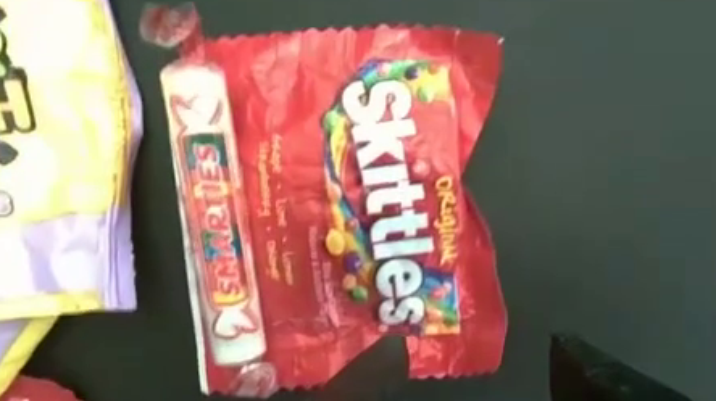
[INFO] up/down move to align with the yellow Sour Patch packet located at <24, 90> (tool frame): up by 5.2 cm
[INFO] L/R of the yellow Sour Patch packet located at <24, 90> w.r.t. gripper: left
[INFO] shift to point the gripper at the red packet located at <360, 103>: left by 2.6 cm, then up by 4.9 cm
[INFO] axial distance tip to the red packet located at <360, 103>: 2.0 cm
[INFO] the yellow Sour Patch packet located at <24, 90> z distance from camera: 10.9 cm
